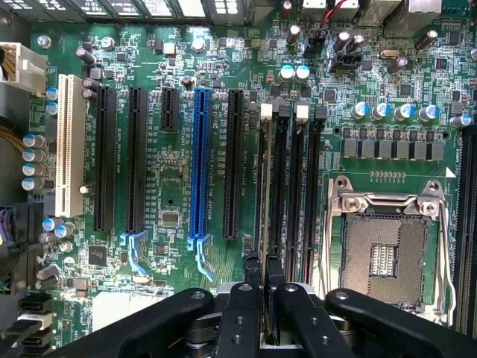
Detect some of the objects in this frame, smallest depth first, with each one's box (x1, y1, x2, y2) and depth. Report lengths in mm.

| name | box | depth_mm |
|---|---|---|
| cylindrical capacitor | [414, 30, 438, 51] | 165 |
| cylindrical capacitor | [387, 57, 408, 74] | 168 |
| cylindrical capacitor | [346, 34, 364, 53] | 168 |
| cylindrical capacitor | [333, 31, 350, 51] | 168 |
| cylindrical capacitor | [449, 114, 473, 128] | 170 |
| cylindrical capacitor | [418, 105, 439, 122] | 171 |
| cylindrical capacitor | [394, 104, 414, 121] | 171 |
| cylindrical capacitor | [350, 101, 369, 119] | 172 |
| cylindrical capacitor | [286, 25, 301, 45] | 173 |
| white PCI slot | [55, 75, 86, 218] | 173 |
| cylindrical capacitor | [279, 65, 294, 82] | 174 |
| black RAM slot | [161, 88, 180, 133] | 175 |
| black PCIe slot | [125, 88, 148, 233] | 177 |
| black PCIe slot | [223, 90, 244, 239] | 178 |
| black PCIe slot | [94, 87, 117, 232] | 180 |
| cylindrical capacitor | [76, 47, 96, 66] | 181 |
| cylindrical capacitor | [22, 134, 45, 148] | 182 |
| cylindrical capacitor | [22, 163, 44, 177] | 182 |
| cylindrical capacitor | [54, 222, 75, 239] | 183 |
| cylindrical capacitor | [36, 264, 59, 281] | 188 |

